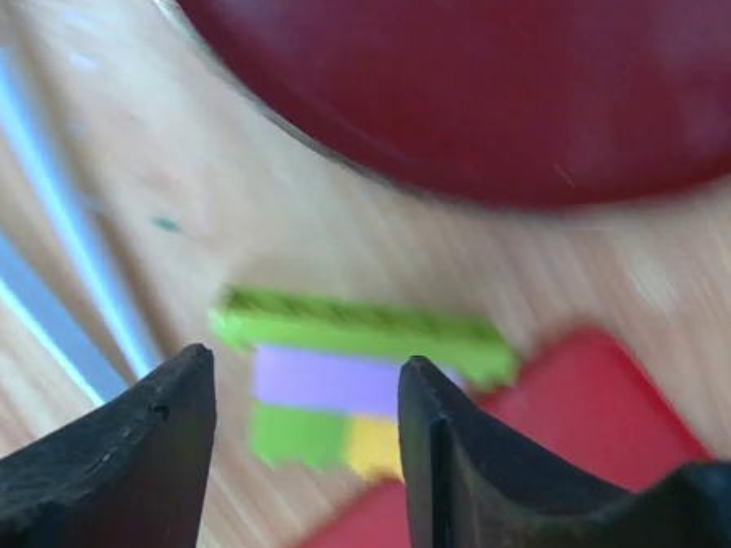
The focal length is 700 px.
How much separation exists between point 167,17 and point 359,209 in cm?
8.9

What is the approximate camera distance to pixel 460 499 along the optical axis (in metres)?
0.08

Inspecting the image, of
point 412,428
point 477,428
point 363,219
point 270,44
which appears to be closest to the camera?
point 477,428

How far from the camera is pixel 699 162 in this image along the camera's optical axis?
0.24 m

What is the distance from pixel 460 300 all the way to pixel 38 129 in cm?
15.7

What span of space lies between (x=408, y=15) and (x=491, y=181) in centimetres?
6.0

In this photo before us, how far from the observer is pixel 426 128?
0.23 metres

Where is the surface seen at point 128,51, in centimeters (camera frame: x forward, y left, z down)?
(22.6, 7.8, -7.3)

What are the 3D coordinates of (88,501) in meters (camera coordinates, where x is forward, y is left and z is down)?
(0.076, 0.031, 0.025)

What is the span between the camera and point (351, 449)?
22.9cm

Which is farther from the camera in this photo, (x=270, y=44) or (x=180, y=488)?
(x=270, y=44)

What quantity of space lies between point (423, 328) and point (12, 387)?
0.15 m

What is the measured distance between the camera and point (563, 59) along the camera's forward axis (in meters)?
0.23

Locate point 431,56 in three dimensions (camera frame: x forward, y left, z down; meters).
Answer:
(0.228, -0.021, -0.070)

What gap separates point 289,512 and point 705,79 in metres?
0.21

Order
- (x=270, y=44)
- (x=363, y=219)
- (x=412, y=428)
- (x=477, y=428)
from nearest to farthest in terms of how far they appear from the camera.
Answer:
1. (x=477, y=428)
2. (x=412, y=428)
3. (x=270, y=44)
4. (x=363, y=219)

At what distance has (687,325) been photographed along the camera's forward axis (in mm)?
260

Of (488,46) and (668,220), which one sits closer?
(488,46)

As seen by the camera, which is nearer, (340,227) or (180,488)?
(180,488)

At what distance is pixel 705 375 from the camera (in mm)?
265

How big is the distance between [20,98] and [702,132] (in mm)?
228

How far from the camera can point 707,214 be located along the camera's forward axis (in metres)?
0.25

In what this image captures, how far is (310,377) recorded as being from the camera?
22.3 centimetres
